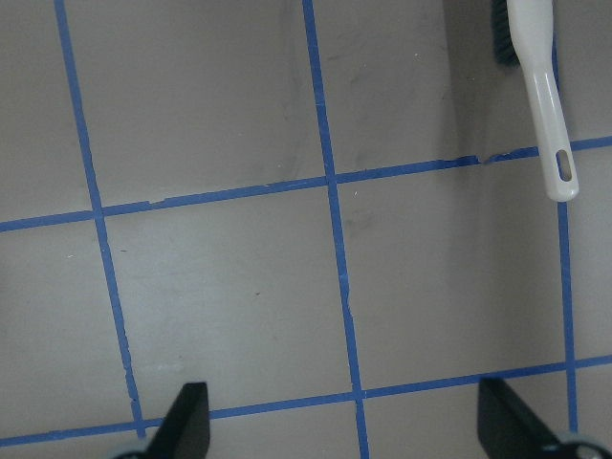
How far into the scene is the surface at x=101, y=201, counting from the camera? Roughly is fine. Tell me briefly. Roughly 459 millimetres from the viewpoint.
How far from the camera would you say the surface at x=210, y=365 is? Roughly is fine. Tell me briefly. Around 486 millimetres.
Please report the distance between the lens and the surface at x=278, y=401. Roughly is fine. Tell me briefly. It's roughly 493 millimetres from the lens.
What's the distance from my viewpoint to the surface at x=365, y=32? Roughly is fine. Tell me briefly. Estimated at 440 millimetres.
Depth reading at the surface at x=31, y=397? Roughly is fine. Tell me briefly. The surface at x=31, y=397 sits about 489 millimetres away.
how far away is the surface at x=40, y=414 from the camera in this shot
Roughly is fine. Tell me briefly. About 492 millimetres.
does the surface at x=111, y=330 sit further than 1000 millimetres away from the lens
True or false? false
